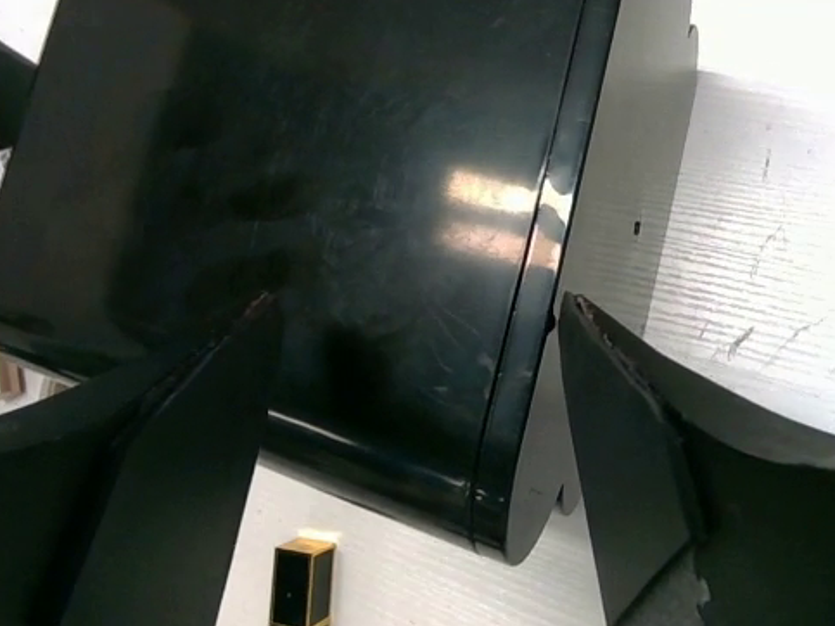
Q: What is the current distance between the fingertips and the lipstick?
1: 0.25 m 2: 0.04 m 3: 0.08 m 4: 0.14 m
A: 1: 0.25 m
